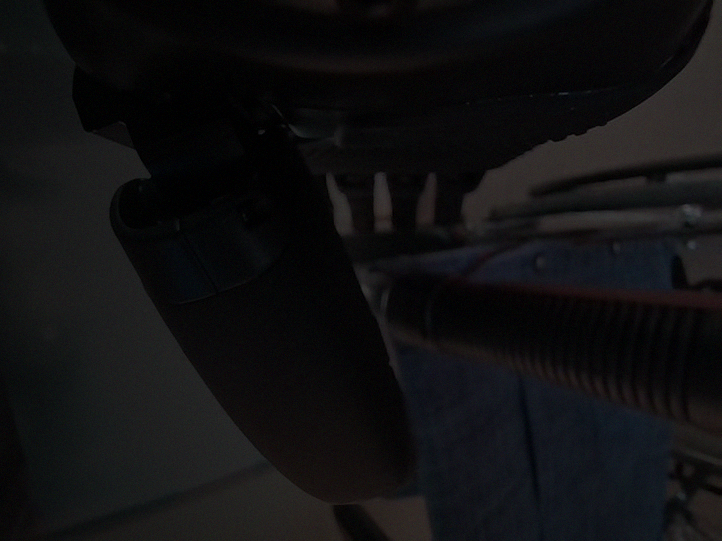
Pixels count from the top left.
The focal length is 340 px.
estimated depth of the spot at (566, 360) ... 9.3 cm.
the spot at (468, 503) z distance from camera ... 24.3 cm.
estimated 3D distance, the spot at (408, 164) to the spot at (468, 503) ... 25.2 cm.
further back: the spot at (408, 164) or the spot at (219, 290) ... The spot at (408, 164).
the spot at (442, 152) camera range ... 7.7 cm.
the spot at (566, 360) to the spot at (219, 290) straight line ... 9.0 cm.
